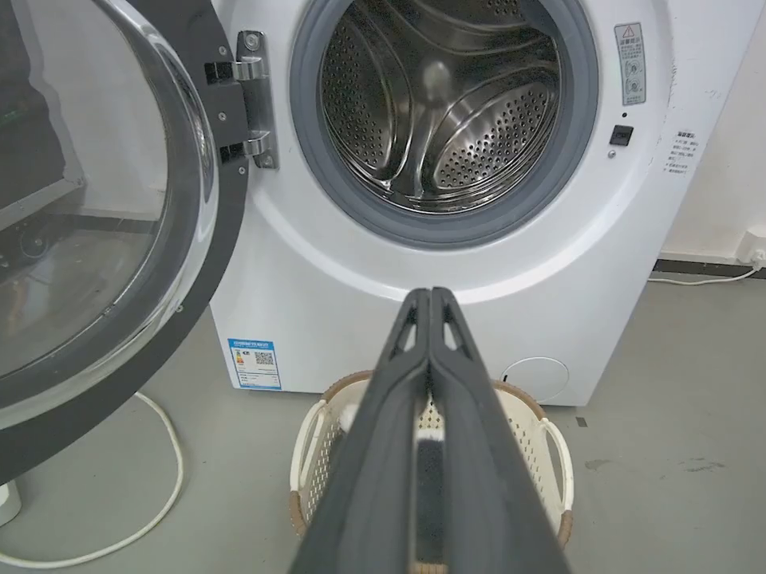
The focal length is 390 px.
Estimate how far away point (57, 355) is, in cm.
28.6
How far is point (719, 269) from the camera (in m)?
1.152
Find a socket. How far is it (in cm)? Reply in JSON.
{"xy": [760, 240], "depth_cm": 108.1}
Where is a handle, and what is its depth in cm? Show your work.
Position in the image: (303, 443)
Edges: (293, 490), (316, 403)
Size in the image = √((316 − 293)² + (490 − 403)²) = 90 px
Real size ≈ 9.8 cm
Depth = focal length × real size / size in the image = 390 × 9.8 / 90 = 42.5 cm
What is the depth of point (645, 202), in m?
0.465
